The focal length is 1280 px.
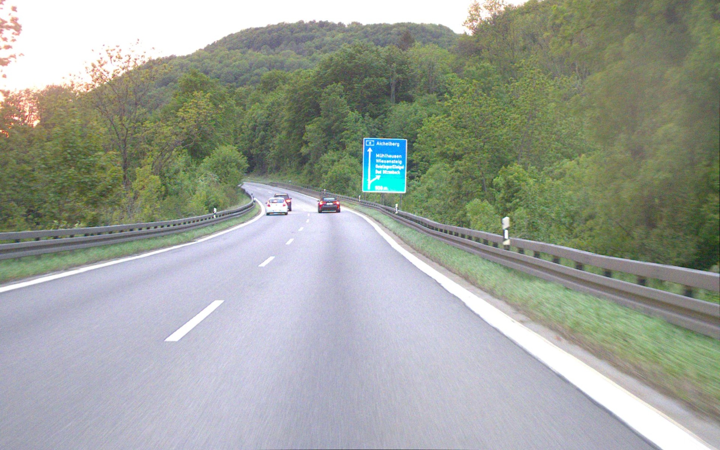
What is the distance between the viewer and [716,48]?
30398mm

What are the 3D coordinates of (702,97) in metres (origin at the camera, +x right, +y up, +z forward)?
(8.36, 2.96, 31.14)

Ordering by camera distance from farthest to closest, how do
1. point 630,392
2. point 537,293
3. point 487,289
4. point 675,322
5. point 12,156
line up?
point 12,156 → point 487,289 → point 537,293 → point 675,322 → point 630,392

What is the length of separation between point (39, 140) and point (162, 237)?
6.14 meters

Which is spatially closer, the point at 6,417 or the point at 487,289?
the point at 6,417

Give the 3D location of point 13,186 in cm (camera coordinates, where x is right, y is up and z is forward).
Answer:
(-1201, 118, 4482)

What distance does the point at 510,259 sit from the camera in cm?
2572

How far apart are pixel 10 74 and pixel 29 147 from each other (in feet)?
9.03

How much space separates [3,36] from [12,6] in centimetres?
122

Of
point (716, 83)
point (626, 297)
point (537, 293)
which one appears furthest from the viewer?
point (716, 83)

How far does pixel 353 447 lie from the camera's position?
8.08 meters

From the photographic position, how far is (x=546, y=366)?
39.5 feet

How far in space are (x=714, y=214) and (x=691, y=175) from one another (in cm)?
114

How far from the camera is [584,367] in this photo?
12.1 meters

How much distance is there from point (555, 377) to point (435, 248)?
28.0 m

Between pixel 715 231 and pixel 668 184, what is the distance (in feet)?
10.7

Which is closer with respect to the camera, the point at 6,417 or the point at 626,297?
the point at 6,417

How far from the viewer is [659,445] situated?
8.17 meters

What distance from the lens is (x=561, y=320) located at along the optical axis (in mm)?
16243

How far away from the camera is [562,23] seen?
146ft

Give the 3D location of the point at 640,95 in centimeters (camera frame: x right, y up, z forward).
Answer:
(788, 345, 3579)

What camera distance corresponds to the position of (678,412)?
9691mm

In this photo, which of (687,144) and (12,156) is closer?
(687,144)
